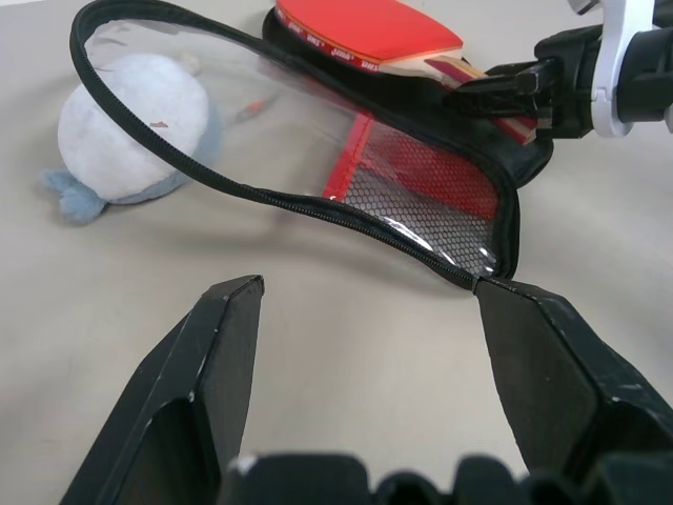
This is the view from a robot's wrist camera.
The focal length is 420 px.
Give me the depth of pixel x=621, y=370. I need it in centimetres. Round it. 6 cm
Taking pixel x=634, y=97 as the closer one, how much farther is pixel x=293, y=153 in centimetres? Round it. 6 cm
Could you estimate how far pixel x=391, y=182 is from the camera in centimetres? Round it. 23 cm
Say the depth of pixel x=107, y=179. I need it in centimetres. Round it. 20 cm
Depth estimate for pixel x=124, y=107, please. I need it in centimetres. Round it. 17 cm
